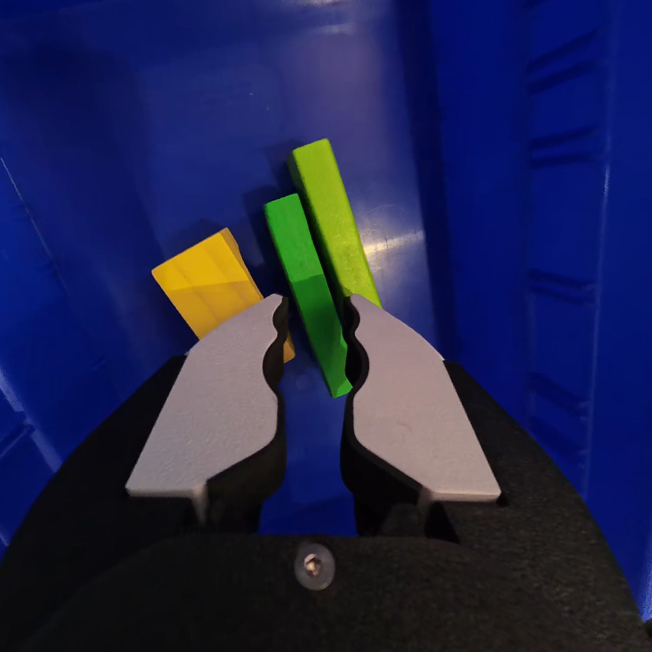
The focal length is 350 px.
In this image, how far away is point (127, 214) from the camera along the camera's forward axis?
0.149 m

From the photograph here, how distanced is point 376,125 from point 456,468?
0.148 metres

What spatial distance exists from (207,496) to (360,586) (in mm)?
30

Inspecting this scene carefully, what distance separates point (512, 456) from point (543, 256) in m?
0.091

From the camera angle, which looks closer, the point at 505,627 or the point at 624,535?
the point at 505,627

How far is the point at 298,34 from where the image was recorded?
140 millimetres

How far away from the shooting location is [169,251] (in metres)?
0.157

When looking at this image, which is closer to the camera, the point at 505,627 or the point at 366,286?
the point at 505,627

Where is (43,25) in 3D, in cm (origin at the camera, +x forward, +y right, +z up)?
(12.4, -10.3, 11.0)

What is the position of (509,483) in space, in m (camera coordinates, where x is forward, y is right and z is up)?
(0.066, 0.034, -0.029)

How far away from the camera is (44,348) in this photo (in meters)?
0.134

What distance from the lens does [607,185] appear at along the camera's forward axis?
4.09 inches

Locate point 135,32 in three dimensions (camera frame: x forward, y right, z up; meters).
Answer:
(0.130, -0.073, 0.112)

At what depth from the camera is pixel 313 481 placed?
21.8 cm

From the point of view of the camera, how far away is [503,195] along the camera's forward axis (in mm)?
140

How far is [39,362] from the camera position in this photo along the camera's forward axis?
0.130m

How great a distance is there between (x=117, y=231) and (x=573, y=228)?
0.177 m

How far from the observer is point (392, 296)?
18.7cm

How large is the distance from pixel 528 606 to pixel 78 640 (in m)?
0.057

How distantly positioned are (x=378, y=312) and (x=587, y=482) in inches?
4.56
